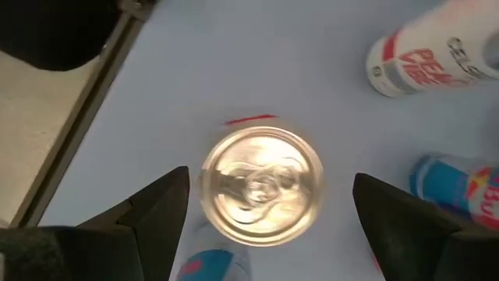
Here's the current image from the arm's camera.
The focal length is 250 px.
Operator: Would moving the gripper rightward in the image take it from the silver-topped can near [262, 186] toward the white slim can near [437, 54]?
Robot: yes
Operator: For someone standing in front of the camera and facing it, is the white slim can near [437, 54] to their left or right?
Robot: left
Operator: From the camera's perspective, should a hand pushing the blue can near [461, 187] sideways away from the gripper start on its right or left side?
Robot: left
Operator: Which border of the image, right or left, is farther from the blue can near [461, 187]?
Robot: left
